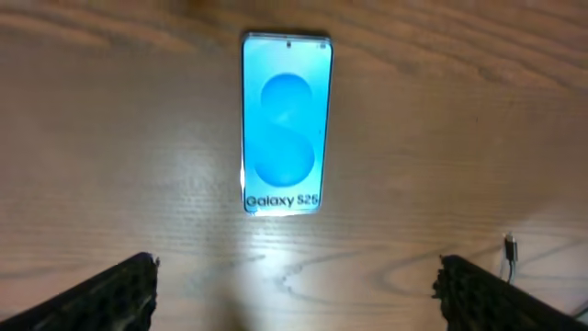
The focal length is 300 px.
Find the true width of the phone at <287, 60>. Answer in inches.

Approx. 2.7 inches.

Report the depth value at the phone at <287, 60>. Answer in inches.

Approx. 8.7 inches.

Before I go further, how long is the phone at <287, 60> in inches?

Approx. 5.9 inches.

